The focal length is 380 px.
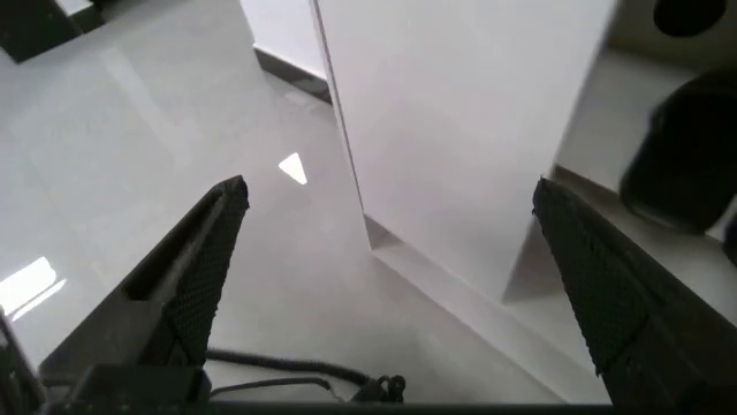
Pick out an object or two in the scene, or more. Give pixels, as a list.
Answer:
- black slippers (691, 150)

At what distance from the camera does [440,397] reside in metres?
0.512

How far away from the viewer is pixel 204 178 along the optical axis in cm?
83.5

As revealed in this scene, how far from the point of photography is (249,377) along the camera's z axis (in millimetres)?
574

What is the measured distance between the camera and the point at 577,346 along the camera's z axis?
42.3 centimetres

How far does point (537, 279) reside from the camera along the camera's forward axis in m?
0.478

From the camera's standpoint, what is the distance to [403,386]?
1.691 ft
